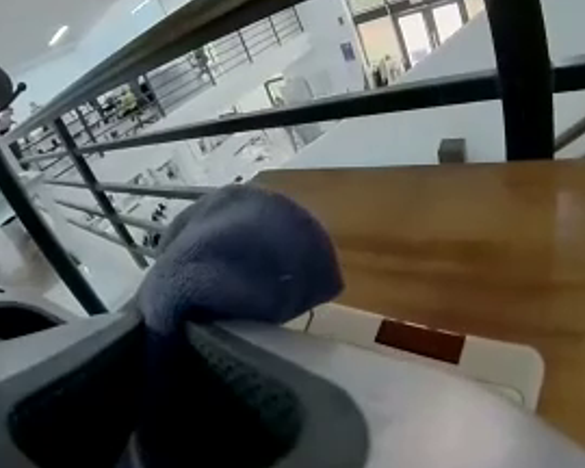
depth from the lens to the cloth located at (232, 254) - 4 inches
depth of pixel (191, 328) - 4 inches
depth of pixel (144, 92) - 211 inches
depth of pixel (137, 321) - 4 inches
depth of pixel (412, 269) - 11 inches
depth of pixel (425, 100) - 17 inches
